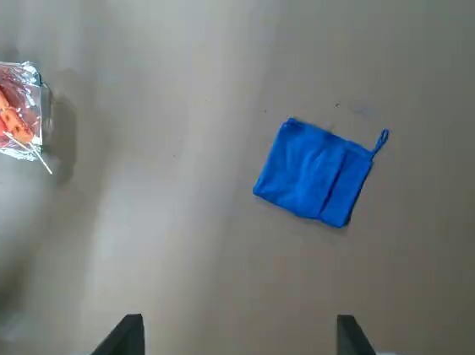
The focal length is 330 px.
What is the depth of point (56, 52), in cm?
55.5
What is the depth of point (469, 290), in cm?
59.7
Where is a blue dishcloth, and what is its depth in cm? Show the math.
Pixel: (313, 176)
Edges: (274, 142), (363, 181)
Apparent size = √((363 - 274)² + (181 - 142)²) = 97 px
True size ≈ 16.9 cm
Distance = focal length · true size / apparent size = 330 · 16.9 / 97 = 57.5 cm
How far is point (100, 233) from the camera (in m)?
0.602
